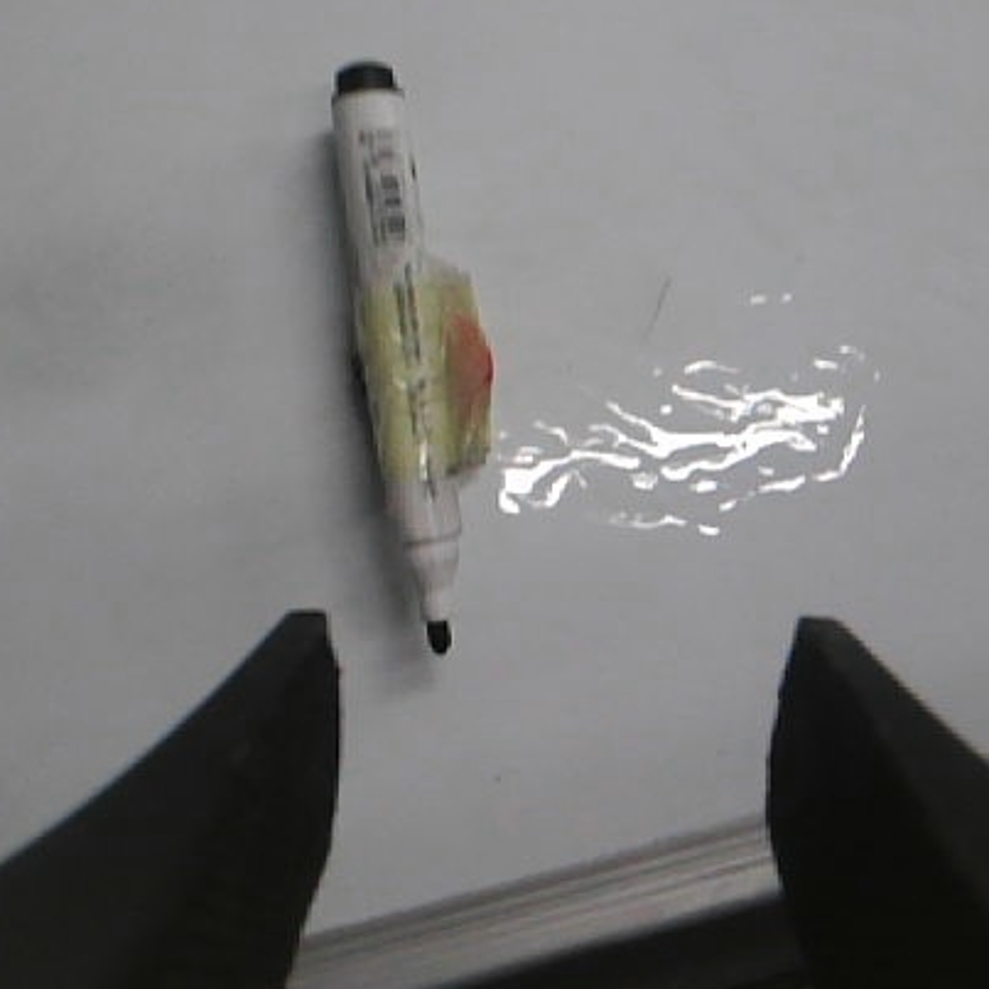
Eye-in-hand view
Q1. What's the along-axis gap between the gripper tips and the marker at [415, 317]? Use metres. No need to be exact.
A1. About 0.13 m.

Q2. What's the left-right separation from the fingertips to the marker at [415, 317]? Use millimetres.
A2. Roughly 27 mm to the left for the marker at [415, 317].

